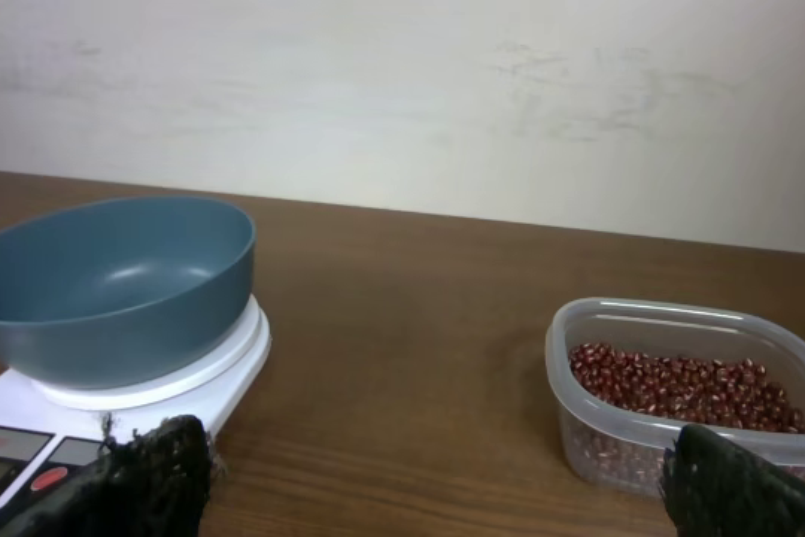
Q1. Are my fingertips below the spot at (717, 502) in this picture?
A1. no

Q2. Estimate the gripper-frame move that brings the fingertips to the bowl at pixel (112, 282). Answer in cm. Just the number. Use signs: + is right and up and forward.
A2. (-25.3, -9.0, 25.3)

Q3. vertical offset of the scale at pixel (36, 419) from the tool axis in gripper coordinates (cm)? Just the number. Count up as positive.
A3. -12.7

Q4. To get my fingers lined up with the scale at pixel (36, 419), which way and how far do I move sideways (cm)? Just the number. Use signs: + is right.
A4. -24.0

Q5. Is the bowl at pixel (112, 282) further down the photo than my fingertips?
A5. no

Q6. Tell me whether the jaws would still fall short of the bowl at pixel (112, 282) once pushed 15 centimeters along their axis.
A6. yes

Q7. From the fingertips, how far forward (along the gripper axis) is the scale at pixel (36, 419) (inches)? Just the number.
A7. 5.7

